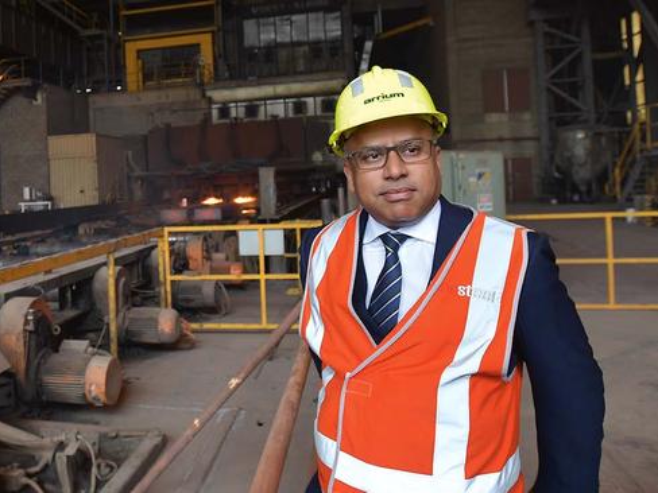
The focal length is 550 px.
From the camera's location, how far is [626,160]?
1998 cm

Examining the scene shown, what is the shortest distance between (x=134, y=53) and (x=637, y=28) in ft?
76.2

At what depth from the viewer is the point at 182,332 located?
608 centimetres

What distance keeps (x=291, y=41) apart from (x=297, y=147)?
1419 cm

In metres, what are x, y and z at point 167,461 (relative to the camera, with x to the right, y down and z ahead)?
(-0.77, 1.03, 2.57)

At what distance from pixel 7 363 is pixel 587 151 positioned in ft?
70.3

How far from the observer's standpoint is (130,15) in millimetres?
27873

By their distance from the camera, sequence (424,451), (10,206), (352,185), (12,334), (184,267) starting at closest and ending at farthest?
1. (424,451)
2. (352,185)
3. (12,334)
4. (184,267)
5. (10,206)

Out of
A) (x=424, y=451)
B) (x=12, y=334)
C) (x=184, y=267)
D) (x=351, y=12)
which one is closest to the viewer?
(x=424, y=451)

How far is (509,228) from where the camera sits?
1.46 m

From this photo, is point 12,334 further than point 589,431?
Yes

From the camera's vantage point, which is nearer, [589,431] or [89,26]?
[589,431]

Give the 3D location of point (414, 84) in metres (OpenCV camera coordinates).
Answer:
(0.24, -0.45, 1.56)

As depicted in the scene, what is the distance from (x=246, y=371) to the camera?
2.93 metres

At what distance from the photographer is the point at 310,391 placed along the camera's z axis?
187 inches

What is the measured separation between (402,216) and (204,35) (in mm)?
28982

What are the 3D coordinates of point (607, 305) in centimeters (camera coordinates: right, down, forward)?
(349, 74, 720)

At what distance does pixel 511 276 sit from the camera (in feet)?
4.52

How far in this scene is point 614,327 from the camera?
652 centimetres

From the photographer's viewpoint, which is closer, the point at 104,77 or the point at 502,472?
the point at 502,472

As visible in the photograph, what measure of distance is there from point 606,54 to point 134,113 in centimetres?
2073

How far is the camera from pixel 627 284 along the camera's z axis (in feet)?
28.6

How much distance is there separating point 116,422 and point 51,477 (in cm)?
92
